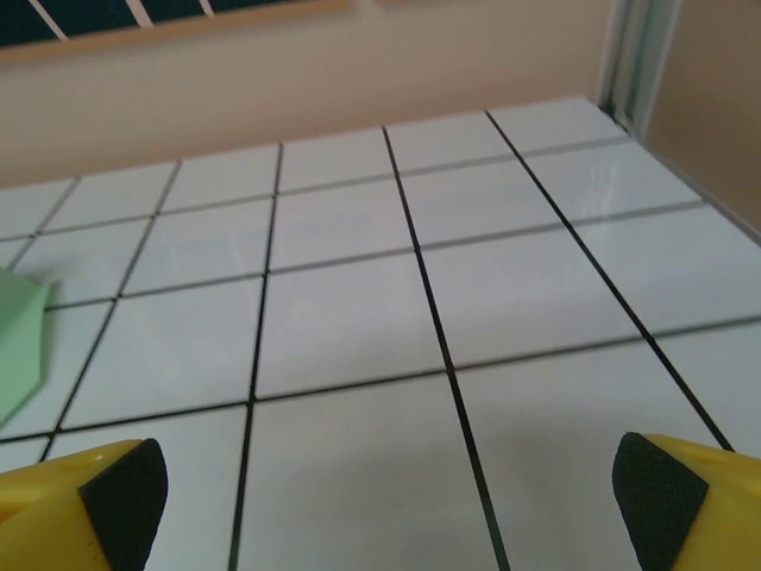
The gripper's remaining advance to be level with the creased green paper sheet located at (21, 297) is 207 millimeters.
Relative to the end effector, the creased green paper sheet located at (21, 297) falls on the left.
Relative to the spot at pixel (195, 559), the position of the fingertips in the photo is higher.
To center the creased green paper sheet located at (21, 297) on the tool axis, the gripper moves 242 millimeters to the left and 71 millimeters down.
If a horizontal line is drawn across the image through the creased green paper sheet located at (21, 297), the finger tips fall below it.
